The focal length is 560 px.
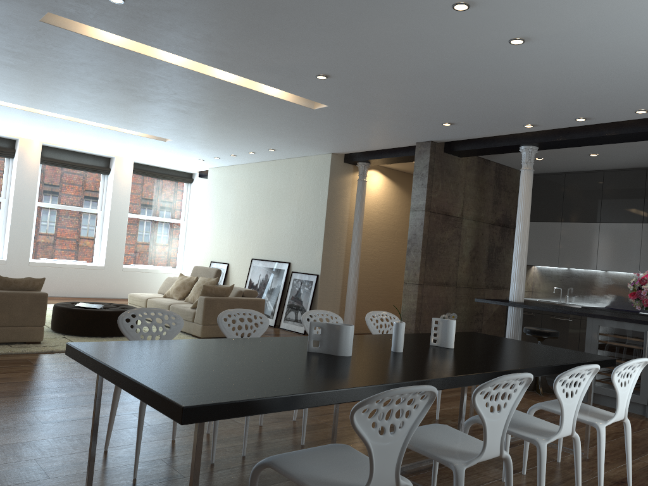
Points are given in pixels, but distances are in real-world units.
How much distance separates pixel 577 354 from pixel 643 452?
1.03m

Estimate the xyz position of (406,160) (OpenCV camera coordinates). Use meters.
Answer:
(1.28, -1.28, 8.72)

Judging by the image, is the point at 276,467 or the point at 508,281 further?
the point at 508,281

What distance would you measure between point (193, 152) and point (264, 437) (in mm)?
7561

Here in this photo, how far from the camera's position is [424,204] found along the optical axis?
25.2 ft

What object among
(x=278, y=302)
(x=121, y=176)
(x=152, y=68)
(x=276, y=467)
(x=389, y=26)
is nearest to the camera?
(x=276, y=467)

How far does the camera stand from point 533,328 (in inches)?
244

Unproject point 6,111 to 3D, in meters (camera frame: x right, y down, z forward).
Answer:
(-4.74, -1.96, 8.36)

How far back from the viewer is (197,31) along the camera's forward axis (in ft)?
15.0

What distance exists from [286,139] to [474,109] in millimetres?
3286

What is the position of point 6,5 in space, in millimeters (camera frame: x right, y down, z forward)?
(-2490, -1864, 4403)

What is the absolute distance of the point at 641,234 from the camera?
26.5 ft

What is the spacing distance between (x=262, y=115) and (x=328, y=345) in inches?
186

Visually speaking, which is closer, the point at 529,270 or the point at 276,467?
the point at 276,467

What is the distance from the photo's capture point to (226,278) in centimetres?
1130

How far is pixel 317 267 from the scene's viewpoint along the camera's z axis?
9.22m

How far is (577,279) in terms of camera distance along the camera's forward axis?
357 inches

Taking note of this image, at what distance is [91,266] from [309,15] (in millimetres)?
9173

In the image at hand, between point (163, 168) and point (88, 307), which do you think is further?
point (163, 168)

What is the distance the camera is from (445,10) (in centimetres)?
380

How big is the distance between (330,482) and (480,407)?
2.43 feet

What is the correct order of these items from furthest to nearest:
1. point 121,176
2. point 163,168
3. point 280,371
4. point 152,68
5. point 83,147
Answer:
point 163,168 > point 121,176 > point 83,147 > point 152,68 > point 280,371

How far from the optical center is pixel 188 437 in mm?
3669
